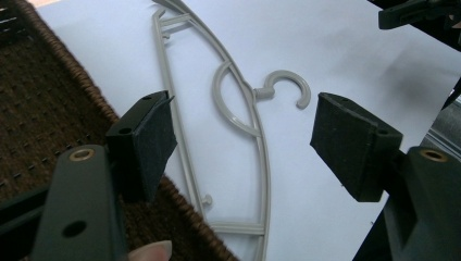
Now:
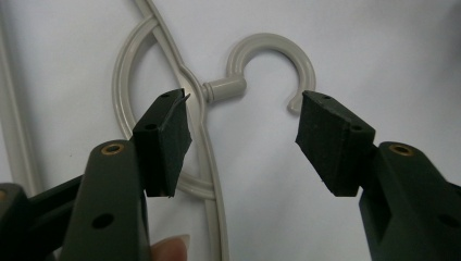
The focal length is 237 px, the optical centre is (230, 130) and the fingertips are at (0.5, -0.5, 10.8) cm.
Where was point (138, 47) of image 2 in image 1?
[222, 73]
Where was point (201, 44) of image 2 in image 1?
[252, 73]
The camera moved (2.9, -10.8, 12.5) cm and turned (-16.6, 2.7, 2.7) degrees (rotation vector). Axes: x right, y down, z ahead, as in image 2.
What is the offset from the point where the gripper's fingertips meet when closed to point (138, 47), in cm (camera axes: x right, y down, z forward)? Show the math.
In image 1: (222, 73)
Lens distortion: small
Without the rotation = (222, 73) rotated by (16.6, -2.7, -2.7) degrees = (204, -7)
Disparity in x = 204 − 138 = 66 px
Pixels from centre = 204 − 230 = -26 px
Depth = (focal length × move right − pixels from centre × move ahead) / disparity = (237 × 2.9 − (-26) × 12.5) / 66 = (687.3 − (-325)) / 66 = 1012.3 / 66 = 15.3 cm
Right of the camera = (x − centre x) × depth / focal length = (138 − 230) × 15.3 / 237 = -5.9 cm
Down from the camera = (y − centre y) × depth / focal length = (47 − 130) × 15.3 / 237 = -5.4 cm
Offset = (right, down, depth) − fingertips = (-5.9, -5.4, 15.3) − (0.5, -0.5, 10.8) = (-6.4, -4.9, 4.5) cm
Between the fingers? no
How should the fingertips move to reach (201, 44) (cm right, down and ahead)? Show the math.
In image 1: (252, 73)
Lens distortion: small
Without the rotation = (252, 73) rotated by (16.6, -2.7, -2.7) degrees = (238, -8)
Disparity in y = -8 − 44 = -52 px
Pixels from centre = -8 − 130 = -138 px
Depth = (focal length × move down − pixels from centre × move ahead) / disparity = (237 × (-10.8) − (-138) × 12.5) / (-52) = (-2559.6 − (-1725)) / (-52) = -834.6 / (-52) = 16.1 cm
Right of the camera = (x − centre x) × depth / focal length = (201 − 230) × 16.1 / 237 = -2.0 cm
Down from the camera = (y − centre y) × depth / focal length = (44 − 130) × 16.1 / 237 = -5.8 cm
Offset = (right, down, depth) − fingertips = (-2.0, -5.8, 16.1) − (0.5, -0.5, 10.8) = (-2.5, -5.3, 5.3) cm
Between the fingers? no
